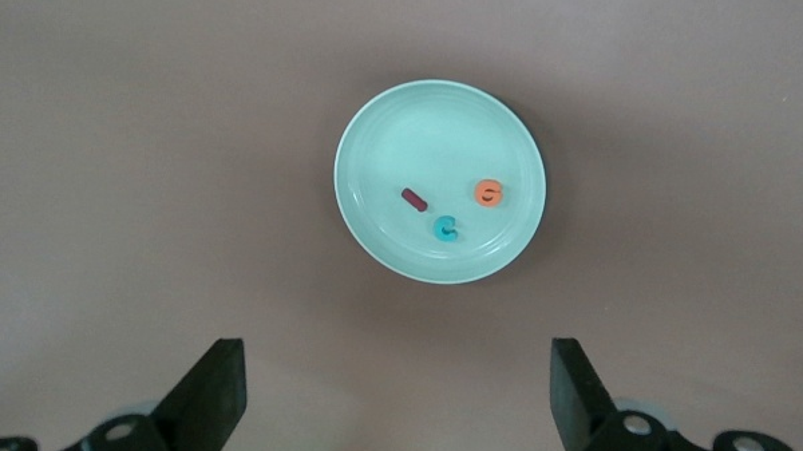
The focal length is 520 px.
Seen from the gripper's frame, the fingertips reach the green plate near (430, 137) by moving 0.8 centimeters right, 4.8 centimeters up and 33.0 centimeters forward.
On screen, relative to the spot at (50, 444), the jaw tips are higher.
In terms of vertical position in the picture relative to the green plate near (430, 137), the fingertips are further down.
